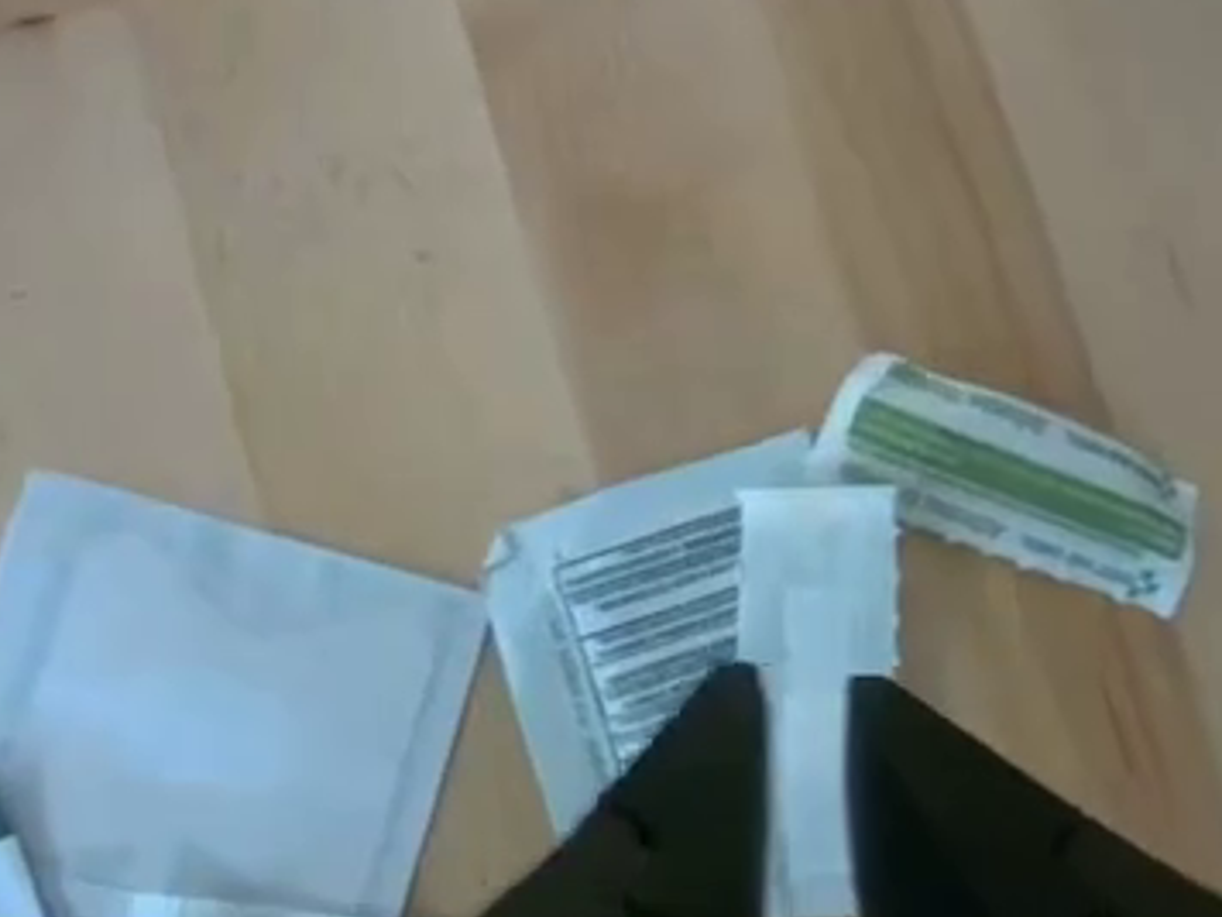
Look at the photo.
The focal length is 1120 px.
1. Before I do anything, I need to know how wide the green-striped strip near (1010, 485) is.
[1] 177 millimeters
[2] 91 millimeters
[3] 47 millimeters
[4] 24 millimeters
4
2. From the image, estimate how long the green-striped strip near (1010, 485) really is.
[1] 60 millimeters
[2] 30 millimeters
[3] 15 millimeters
1
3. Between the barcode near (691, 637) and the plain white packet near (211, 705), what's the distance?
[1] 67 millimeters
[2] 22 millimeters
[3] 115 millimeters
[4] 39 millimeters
1
